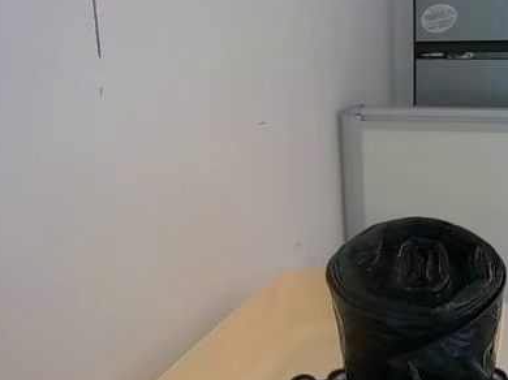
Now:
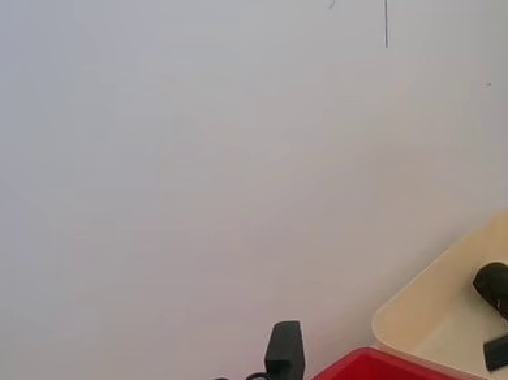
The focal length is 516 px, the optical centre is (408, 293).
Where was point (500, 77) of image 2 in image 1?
[275, 116]
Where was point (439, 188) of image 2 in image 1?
[198, 249]
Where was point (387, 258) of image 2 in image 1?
[119, 349]
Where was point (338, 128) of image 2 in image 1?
[7, 167]
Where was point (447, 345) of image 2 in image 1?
out of view
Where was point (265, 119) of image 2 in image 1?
out of view
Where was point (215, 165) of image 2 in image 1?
out of view
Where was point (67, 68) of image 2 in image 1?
out of view
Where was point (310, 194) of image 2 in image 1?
out of view
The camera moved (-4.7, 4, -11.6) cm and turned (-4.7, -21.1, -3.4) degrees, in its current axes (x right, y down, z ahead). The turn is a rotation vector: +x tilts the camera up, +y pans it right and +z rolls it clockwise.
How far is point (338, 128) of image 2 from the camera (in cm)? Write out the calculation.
In image 1: (7, 167)
Lens distortion: too large to triangulate
Estimated depth ≈ 49.1 cm
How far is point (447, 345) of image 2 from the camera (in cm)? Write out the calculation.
In image 1: out of view, so can't triangulate
Estimated depth ≈ 56.2 cm
